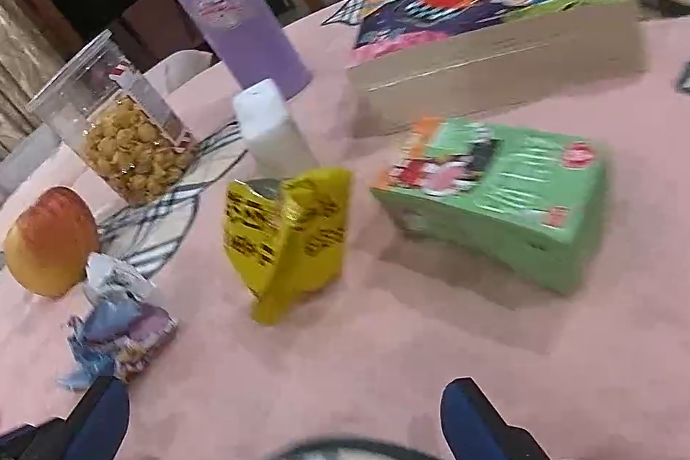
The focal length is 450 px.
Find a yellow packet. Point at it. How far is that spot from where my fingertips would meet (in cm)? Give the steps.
Where the fingertips would meet: at (285, 382), depth: about 12.9 cm
Yellow packet: at (282, 228), depth: about 16.4 cm
Forward = object depth - fingertip depth = 16.4 - 12.9 = 3.5 cm
Right of the fingertips: about -0.1 cm
Down from the fingertips: about -4.8 cm
Total distance = sqrt(forward^2 + right^2 + down^2) = sqrt(3.5^2 + (-0.1)^2 + (-4.8)^2) = 5.9 cm
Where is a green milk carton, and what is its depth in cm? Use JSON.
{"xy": [516, 195], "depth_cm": 13.4}
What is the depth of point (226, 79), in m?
0.539
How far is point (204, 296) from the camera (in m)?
0.239
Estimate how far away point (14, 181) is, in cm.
224.2
